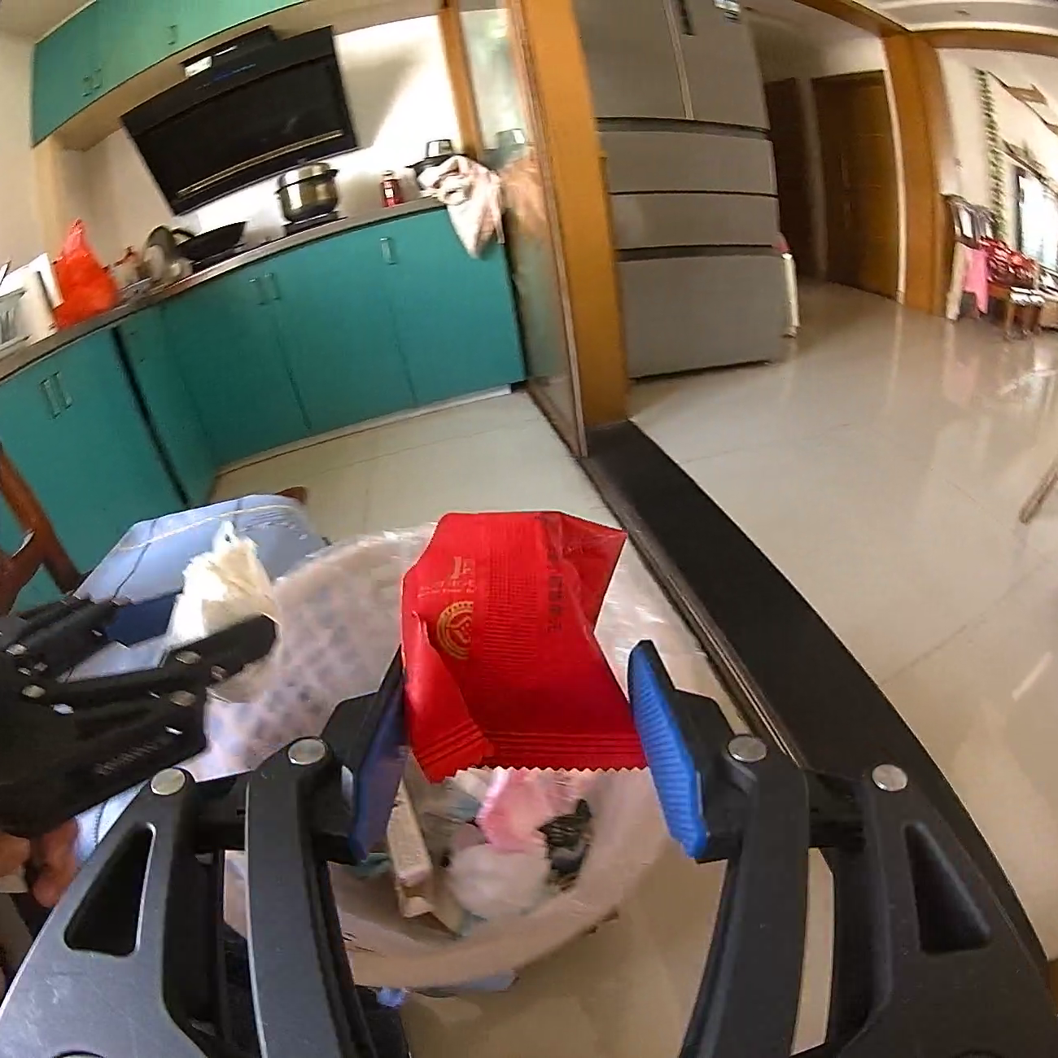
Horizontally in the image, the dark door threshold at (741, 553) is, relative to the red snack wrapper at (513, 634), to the right.
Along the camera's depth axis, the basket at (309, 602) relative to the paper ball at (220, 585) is farther.
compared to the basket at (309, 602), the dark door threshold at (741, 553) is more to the right in this shot.
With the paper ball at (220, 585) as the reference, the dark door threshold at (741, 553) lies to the right in the picture.
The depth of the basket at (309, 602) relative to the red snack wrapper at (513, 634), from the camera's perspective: farther.
